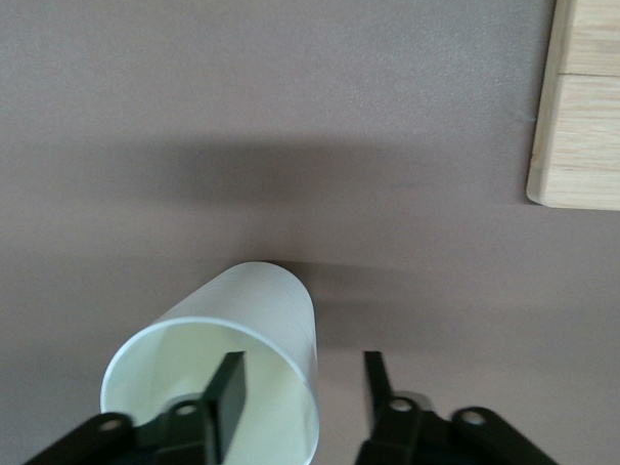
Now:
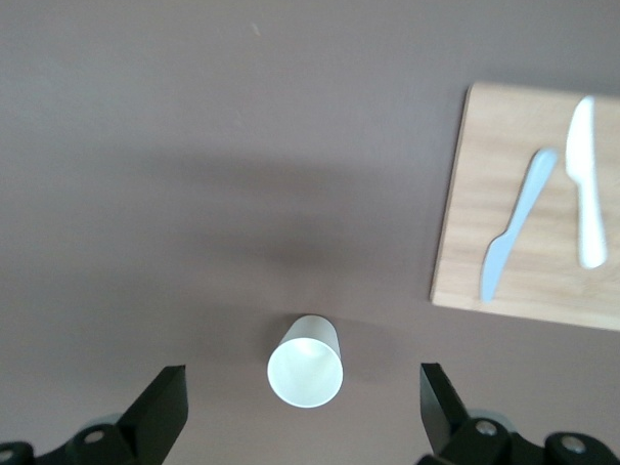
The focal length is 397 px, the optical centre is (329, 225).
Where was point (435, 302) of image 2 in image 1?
[546, 200]
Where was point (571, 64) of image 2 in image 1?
out of view
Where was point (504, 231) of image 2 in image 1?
out of view
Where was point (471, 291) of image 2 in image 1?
out of view
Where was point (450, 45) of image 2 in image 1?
out of view
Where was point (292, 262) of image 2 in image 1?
[180, 137]
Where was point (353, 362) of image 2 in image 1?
[352, 359]
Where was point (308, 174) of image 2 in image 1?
out of view
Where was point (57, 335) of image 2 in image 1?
out of view
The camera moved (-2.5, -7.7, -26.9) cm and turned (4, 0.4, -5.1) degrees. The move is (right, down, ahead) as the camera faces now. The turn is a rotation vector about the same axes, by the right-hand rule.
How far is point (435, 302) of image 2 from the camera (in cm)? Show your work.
Match in image 1: (546, 200)
Lens distortion: small
Without the rotation = (546, 200) rotated by (-4, -0.4, 5.1) degrees = (542, 247)
Disparity in x = 542 - 435 = 107 px
Pixels from centre = 542 - 329 = 213 px
Depth = (focal length * move right - pixels from centre * move ahead) / disparity = (397 * (-2.5) - 213 * (-26.9)) / 107 = (-992.5 - (-5729.7)) / 107 = 4737.2 / 107 = 44.3 cm
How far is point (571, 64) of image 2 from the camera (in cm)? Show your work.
Match in image 1: out of view, so can't triangulate
Depth by eye: about 39.7 cm
